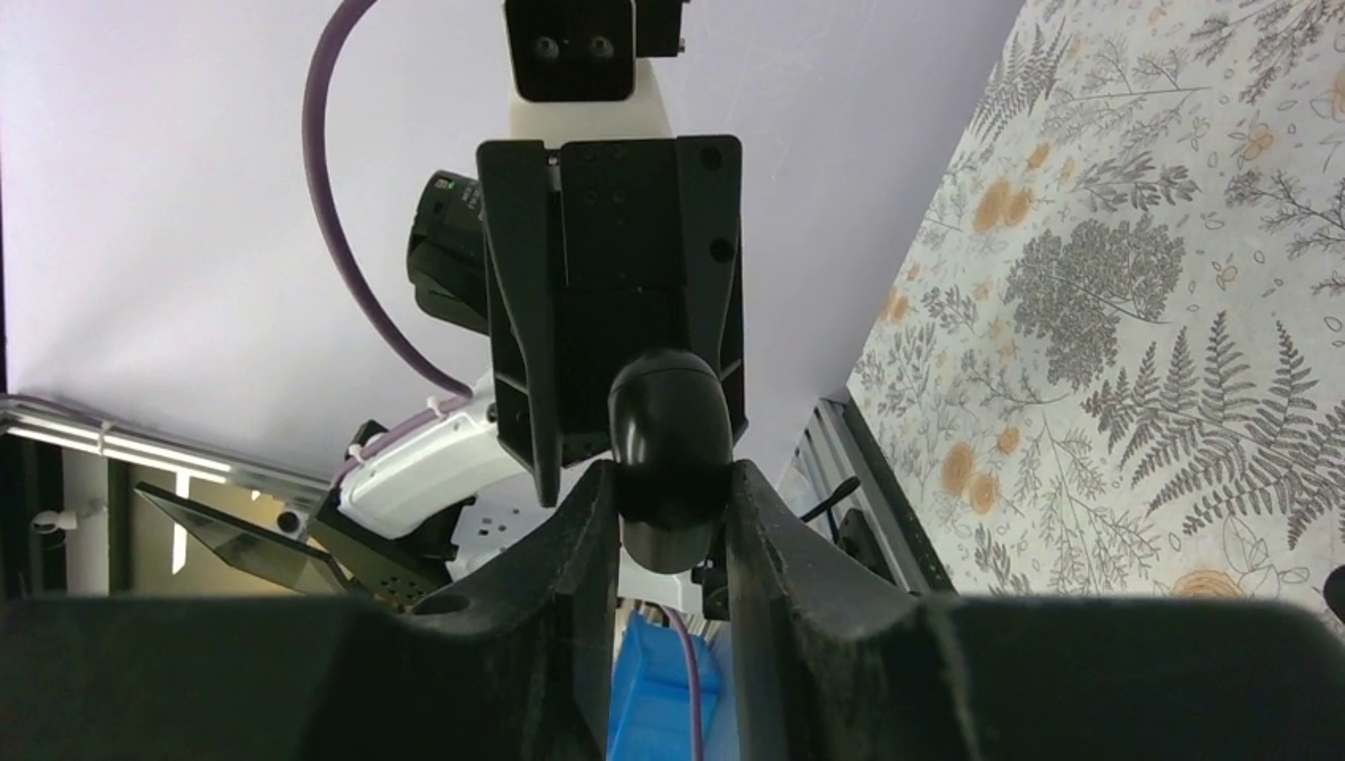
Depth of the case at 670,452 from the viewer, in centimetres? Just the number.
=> 12.7
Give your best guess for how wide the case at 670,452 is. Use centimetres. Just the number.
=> 2.2
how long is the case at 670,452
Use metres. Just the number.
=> 0.045
